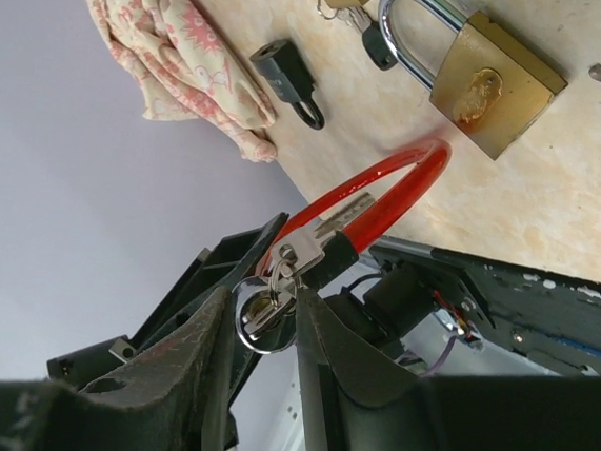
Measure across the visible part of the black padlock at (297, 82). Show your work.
Real size ≈ 3.7 cm
Opposite edges: (278, 97), (310, 73)
Size in the image = sqrt((310 - 278)^2 + (97 - 73)^2) = 40 px
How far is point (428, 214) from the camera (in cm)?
39.5
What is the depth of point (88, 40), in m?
0.69
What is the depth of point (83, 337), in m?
0.73
